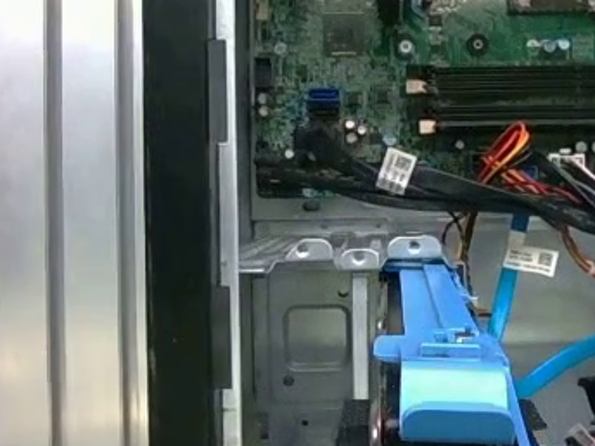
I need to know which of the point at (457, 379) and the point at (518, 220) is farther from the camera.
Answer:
The point at (518, 220)
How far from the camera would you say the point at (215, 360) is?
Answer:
219 mm
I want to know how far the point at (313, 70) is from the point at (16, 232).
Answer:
189 mm
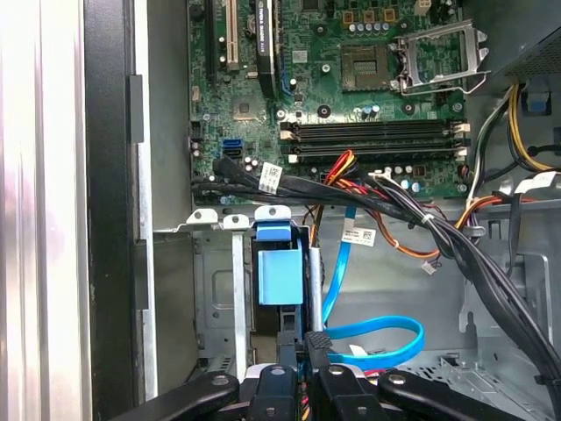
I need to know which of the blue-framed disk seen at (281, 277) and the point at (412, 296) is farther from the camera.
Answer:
The point at (412, 296)
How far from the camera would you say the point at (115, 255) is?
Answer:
153 mm
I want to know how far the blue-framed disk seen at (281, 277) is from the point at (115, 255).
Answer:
76 mm
